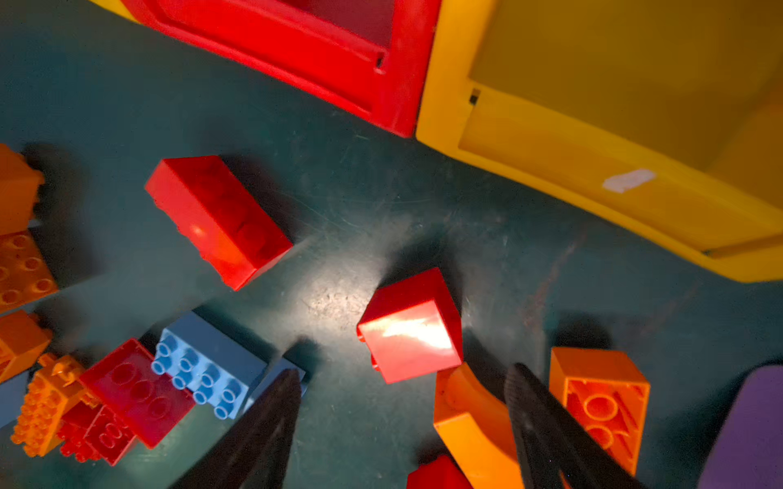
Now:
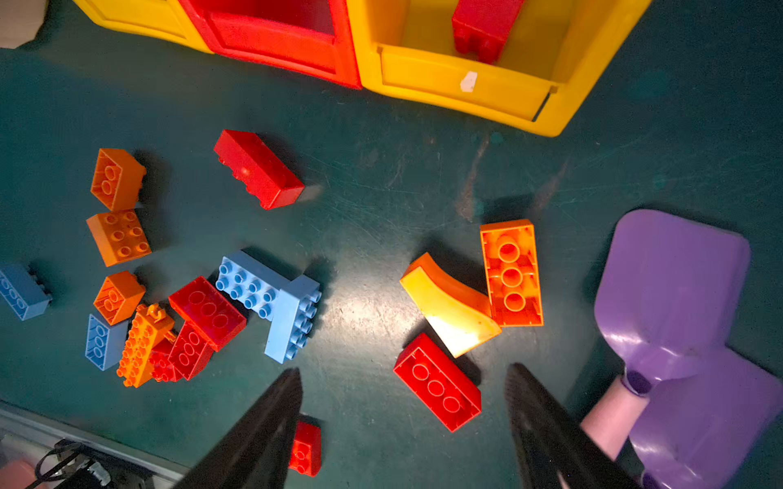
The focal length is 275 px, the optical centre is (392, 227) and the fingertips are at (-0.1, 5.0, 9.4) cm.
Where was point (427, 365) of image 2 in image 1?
out of view
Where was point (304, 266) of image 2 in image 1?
[284, 346]
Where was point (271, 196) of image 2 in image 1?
[237, 273]
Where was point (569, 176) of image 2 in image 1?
[694, 303]
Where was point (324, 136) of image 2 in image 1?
[329, 181]
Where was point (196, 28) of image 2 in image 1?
out of view
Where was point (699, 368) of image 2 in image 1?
out of view
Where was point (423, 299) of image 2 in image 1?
[465, 451]
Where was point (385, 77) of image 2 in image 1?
[466, 138]
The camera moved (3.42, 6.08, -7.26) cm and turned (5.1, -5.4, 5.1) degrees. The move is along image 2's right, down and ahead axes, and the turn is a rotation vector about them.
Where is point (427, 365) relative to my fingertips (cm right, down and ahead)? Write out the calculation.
Match in image 1: out of view, so can't triangulate
Estimated depth ≈ 21.3 cm
Right of the camera ≈ 2.7 cm
Down from the camera ≈ 10.1 cm
Offset = (right, down, depth) − fingertips = (2.7, 10.1, 21.3) − (-0.1, 5.0, 9.4) = (2.8, 5.1, 11.9) cm
Between the fingers? no
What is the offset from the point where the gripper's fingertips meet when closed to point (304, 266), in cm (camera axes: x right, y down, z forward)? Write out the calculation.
Match in image 1: (284, 346)
Lens distortion: small
Without the rotation = (284, 346) rotated by (-5.1, 5.4, -5.1) degrees = (321, 380)
Parallax in y = 380 − 266 = 114 px
Pixels from centre = 380 − 227 = 153 px
Depth = (focal length × move down − pixels from centre × move ahead) ÷ parallax = (275 × 6.08 − 153 × (-7.26)) ÷ 114 = (1672 − (-1110.78)) ÷ 114 = 2782.78 ÷ 114 = 24.4 cm
Right of the camera ≈ -7.9 cm
Down from the camera ≈ 3.2 cm
Offset = (right, down, depth) − fingertips = (-7.9, 3.2, 24.4) − (-0.1, 5.0, 9.4) = (-7.8, -1.8, 15.0) cm
Between the fingers? no
